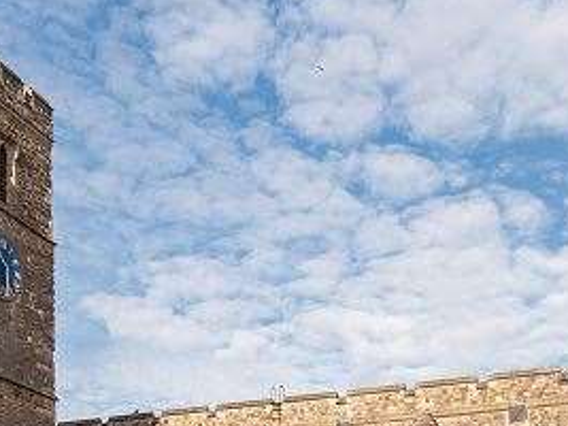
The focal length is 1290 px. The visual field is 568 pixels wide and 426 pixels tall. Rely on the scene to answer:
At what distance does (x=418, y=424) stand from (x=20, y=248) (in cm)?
1258

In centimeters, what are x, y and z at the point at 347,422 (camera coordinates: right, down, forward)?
(152, 499, 3061)

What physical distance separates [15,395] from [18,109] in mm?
8291

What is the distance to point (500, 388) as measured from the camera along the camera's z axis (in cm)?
3057

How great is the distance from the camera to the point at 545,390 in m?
30.0

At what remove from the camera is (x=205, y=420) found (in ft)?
113

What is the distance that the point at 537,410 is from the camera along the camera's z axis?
28.3 meters

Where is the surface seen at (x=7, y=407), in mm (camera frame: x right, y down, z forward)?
(-7130, 5014, 32771)

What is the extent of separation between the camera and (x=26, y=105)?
36934 mm

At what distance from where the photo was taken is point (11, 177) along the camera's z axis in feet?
116

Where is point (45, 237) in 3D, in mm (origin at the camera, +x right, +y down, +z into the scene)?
(-6829, 698, 36669)

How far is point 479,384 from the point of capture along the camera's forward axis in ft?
101

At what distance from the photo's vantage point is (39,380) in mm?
34723

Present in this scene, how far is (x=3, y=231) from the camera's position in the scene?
3433 centimetres

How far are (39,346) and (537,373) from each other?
13.5 meters

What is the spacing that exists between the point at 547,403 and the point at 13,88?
684 inches

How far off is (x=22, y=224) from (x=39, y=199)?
1632mm
